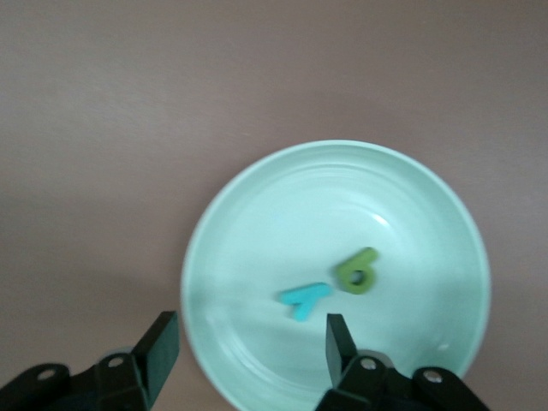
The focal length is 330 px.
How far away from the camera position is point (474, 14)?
0.232m

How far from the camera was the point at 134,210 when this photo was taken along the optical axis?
238 mm

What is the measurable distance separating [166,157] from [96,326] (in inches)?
5.31

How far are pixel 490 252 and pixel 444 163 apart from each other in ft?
0.238

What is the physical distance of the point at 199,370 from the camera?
0.243 meters

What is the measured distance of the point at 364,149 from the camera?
21.2cm

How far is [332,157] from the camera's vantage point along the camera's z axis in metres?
0.219

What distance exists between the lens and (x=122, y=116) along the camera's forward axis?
0.772ft

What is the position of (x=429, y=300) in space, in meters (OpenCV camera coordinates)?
(0.107, 0.066, 0.230)

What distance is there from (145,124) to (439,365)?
0.264 metres

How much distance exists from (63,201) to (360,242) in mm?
215

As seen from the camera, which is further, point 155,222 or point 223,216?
point 155,222

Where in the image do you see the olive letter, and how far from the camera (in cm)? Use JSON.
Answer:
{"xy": [357, 270], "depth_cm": 23.1}

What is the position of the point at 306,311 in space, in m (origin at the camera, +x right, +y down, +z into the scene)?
(0.022, 0.073, 0.232)

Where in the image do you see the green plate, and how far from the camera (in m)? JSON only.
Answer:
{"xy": [257, 197], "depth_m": 0.224}

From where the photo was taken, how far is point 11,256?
240 mm

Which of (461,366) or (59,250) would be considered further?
(59,250)

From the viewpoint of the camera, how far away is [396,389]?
0.343 ft
